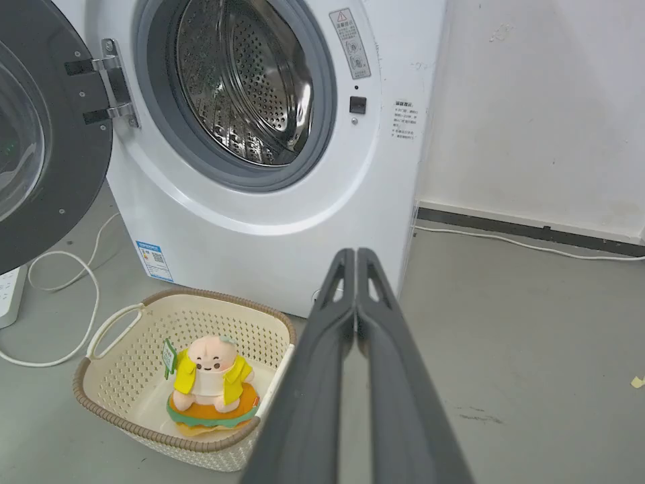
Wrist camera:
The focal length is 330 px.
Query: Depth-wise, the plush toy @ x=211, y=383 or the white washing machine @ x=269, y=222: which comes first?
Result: plush toy
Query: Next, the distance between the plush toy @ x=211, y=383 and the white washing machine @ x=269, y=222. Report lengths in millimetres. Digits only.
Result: 280
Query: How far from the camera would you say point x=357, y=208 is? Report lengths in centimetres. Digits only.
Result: 51.3
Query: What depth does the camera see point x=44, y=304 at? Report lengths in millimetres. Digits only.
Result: 824
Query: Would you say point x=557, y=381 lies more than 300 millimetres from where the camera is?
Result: yes
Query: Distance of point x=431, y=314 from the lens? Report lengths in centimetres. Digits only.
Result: 76.1
